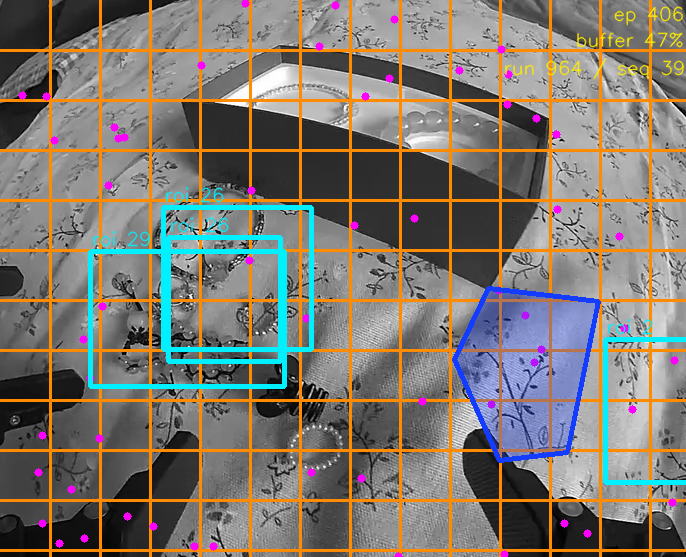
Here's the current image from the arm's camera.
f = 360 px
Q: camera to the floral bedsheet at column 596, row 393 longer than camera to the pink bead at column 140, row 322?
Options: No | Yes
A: No
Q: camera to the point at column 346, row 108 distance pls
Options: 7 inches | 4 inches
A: 7 inches
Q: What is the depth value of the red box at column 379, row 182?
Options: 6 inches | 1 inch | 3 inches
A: 6 inches
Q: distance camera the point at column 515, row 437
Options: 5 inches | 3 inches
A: 5 inches
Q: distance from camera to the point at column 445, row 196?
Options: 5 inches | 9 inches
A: 5 inches
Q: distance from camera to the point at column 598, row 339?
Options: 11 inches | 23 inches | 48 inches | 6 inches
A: 6 inches
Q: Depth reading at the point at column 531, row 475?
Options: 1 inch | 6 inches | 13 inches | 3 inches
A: 3 inches
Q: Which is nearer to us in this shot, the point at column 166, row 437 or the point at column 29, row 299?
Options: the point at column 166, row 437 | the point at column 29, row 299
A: the point at column 166, row 437
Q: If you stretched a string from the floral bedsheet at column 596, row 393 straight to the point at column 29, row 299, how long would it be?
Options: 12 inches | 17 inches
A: 12 inches
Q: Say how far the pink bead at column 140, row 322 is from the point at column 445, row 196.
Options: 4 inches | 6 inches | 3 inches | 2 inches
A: 6 inches
